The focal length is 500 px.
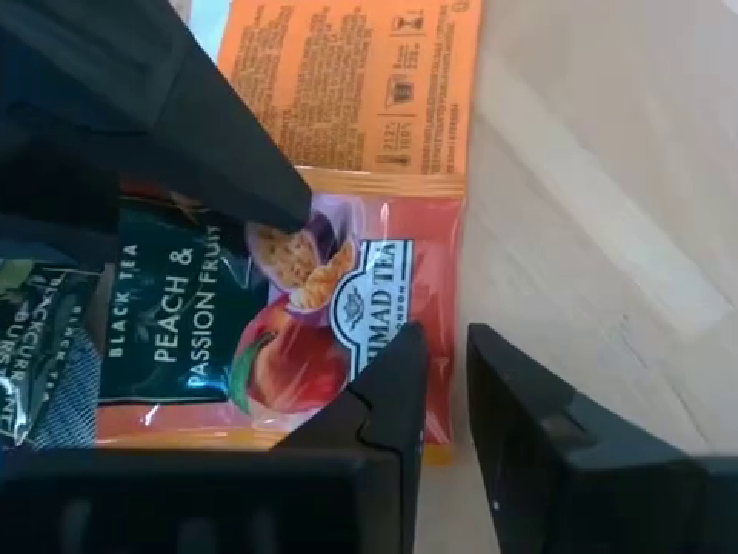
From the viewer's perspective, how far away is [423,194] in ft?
0.370

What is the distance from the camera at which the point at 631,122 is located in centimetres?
10.7

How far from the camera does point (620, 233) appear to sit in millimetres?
103

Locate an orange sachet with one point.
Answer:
(354, 77)

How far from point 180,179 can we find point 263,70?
0.054m

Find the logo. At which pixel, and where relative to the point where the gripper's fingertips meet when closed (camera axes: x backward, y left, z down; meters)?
[382, 293], offset (0.001, 0.014, -0.015)

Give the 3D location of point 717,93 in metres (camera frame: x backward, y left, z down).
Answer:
(-0.103, -0.075, -0.040)

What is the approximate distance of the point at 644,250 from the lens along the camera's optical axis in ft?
0.331

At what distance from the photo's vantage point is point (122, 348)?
4.33 inches

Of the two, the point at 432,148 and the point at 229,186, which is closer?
the point at 229,186

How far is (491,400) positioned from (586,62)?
8.1 centimetres

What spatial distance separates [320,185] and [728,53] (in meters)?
0.094

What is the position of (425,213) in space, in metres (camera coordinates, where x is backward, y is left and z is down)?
(-0.111, -0.013, -0.014)

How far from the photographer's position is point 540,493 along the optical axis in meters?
0.065

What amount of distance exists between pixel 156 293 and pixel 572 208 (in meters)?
0.093

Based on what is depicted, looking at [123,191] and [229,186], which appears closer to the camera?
[229,186]

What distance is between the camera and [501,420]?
3.15 inches

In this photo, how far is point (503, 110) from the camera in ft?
0.380
